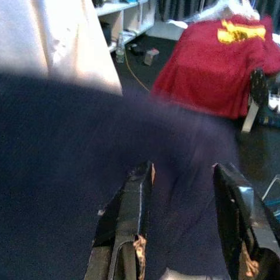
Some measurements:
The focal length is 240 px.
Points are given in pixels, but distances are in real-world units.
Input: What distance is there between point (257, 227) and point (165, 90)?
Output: It's about 45.2 inches.
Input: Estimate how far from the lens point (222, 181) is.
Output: Depth: 3.5 inches.
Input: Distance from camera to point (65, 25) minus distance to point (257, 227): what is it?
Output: About 8.2 inches.
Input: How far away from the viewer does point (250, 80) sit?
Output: Somewhere near 39.0 inches.
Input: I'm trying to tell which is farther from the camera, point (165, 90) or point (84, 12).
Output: Looks like point (165, 90).
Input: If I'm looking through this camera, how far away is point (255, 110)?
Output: 47.6 inches or so.
